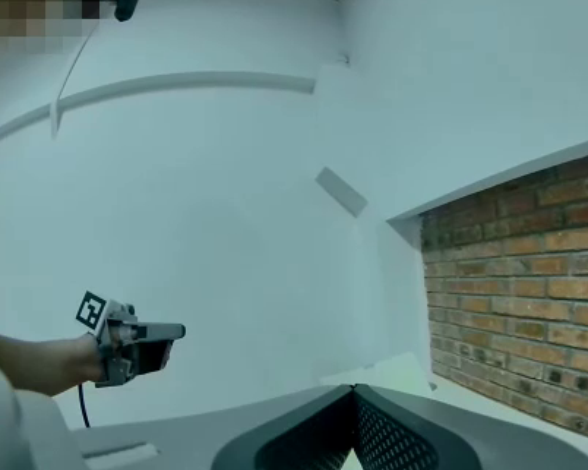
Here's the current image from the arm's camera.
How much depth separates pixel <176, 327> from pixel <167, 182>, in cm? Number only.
55

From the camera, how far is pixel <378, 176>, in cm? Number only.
84

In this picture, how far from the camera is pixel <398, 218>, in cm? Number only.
79

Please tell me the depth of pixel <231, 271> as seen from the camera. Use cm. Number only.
86

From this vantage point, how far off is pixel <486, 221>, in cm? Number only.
50

